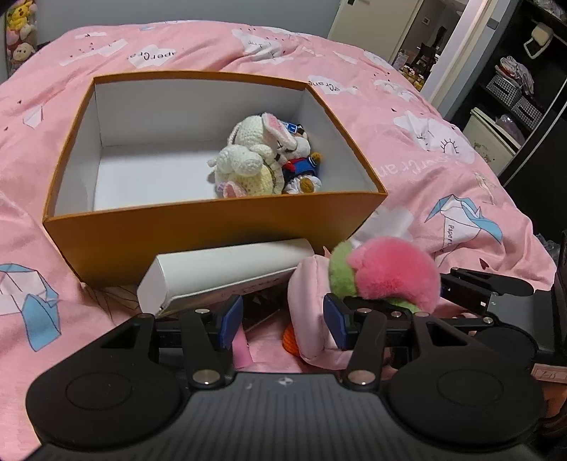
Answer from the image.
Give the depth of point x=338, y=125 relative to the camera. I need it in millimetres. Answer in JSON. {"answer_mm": 299}
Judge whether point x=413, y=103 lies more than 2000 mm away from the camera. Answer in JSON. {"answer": false}
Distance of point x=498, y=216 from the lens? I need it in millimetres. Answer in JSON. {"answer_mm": 281}
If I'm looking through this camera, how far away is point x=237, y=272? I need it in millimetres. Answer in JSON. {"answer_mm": 182}
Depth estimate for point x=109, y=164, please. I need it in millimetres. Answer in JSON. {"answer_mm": 292}
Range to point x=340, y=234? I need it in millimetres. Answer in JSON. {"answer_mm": 292}
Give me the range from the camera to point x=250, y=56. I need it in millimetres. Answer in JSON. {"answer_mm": 614}
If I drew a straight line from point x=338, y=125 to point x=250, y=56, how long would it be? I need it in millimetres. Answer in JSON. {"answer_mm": 511}
